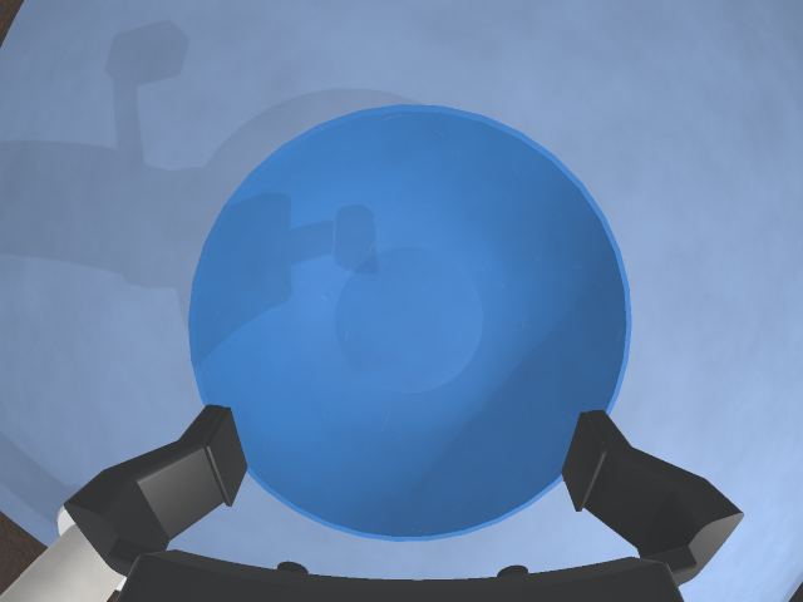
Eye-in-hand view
The bowl at (x=409, y=321): nearer than 10 inches to the end effector's fingertips?
Yes
displacement to the spot at pixel (x=597, y=169), fingertip origin, gripper axes
Answer in inches. Just the number. Use signs: + is right and up and forward.
4.5, 2.6, 6.0
Left or right of the gripper: the spot at pixel (x=90, y=335)?
left
What's the forward offset of the spot at pixel (x=584, y=363) from the fingertips along the tool axis, in inches? Just the number.
3.1
Is the target, the spot at pixel (x=584, y=363), left or right of where the fingers are?
right
tcp to the spot at pixel (x=90, y=335) along the approach axis, how far
Answer in inches. Just the number.
4.2
